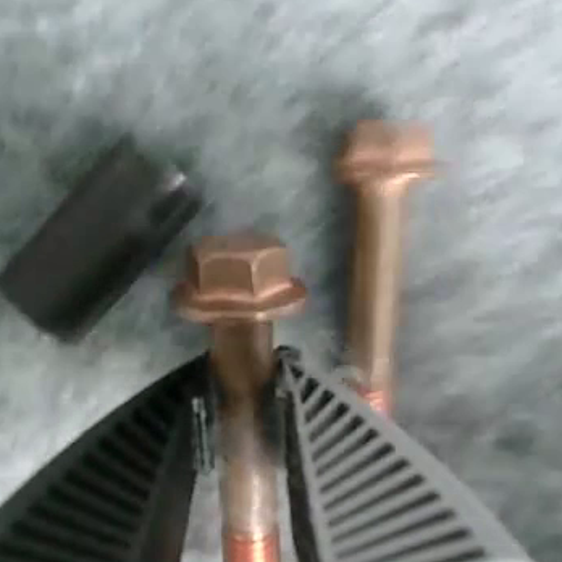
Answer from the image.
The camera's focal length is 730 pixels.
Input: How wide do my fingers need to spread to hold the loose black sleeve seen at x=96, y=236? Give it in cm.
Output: 1.7 centimeters
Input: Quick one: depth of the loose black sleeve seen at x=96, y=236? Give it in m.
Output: 0.115 meters
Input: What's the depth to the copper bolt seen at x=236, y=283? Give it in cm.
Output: 11.4 centimeters
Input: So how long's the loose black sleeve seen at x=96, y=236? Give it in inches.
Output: 1.3 inches
